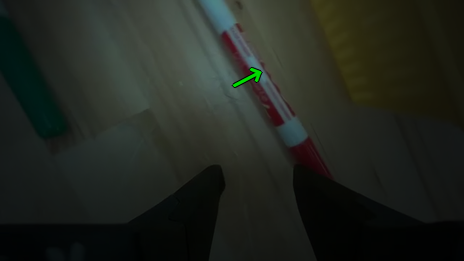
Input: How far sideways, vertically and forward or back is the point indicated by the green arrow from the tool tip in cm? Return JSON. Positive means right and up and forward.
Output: {"right_cm": 0.1, "up_cm": 4.3, "forward_cm": 1.2}
